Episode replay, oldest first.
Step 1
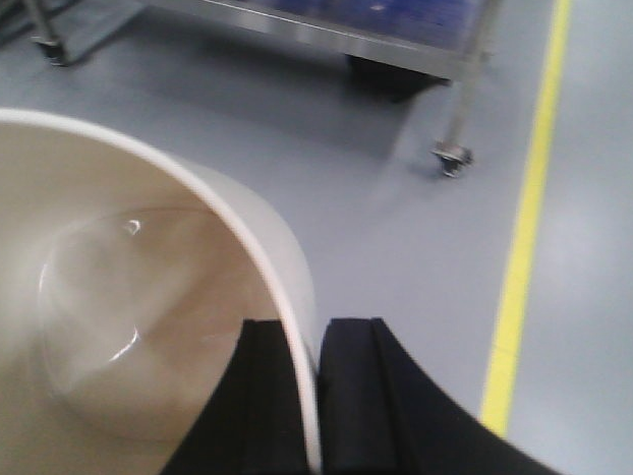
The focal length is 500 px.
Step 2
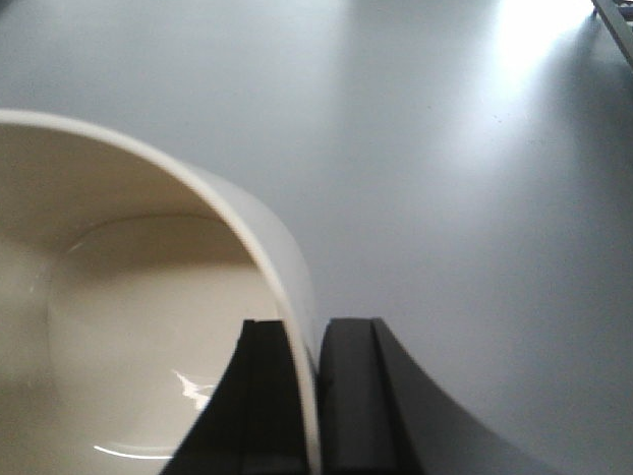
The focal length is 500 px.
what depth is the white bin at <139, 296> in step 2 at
0.5 feet
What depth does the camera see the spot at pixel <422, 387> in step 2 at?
0.3 feet
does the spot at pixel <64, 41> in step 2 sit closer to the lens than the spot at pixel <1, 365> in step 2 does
no
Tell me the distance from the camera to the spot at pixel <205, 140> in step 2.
5.1 feet
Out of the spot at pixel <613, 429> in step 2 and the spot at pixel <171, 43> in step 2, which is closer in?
the spot at pixel <613, 429> in step 2
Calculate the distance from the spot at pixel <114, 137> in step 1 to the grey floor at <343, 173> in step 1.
4.5 feet
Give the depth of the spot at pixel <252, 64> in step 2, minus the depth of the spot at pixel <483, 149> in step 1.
0.9 feet
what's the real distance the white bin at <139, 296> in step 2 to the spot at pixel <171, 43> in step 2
6.6 feet
